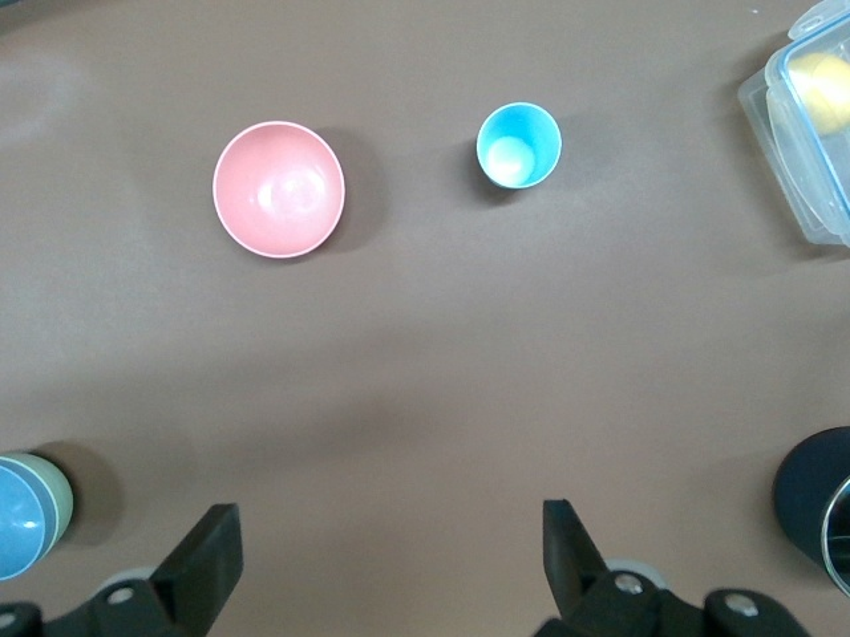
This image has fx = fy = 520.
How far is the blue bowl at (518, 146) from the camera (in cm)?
51.4
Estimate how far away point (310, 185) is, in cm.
55.3
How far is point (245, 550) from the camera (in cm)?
61.7
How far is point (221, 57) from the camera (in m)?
0.55
